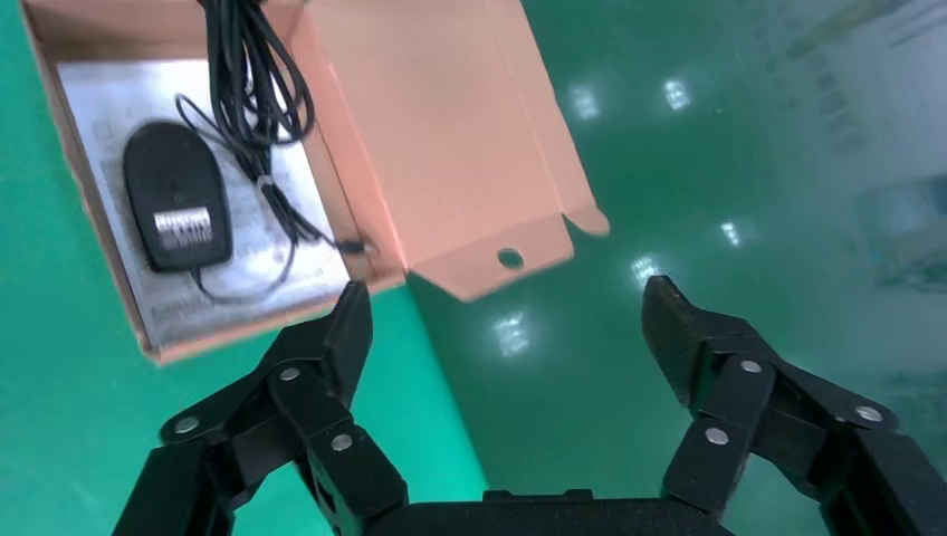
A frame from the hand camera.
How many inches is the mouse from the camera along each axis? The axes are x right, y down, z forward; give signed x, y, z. (-8.0, -2.1, 12.8)
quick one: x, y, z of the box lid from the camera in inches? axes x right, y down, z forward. (-1.4, -5.1, 16.6)
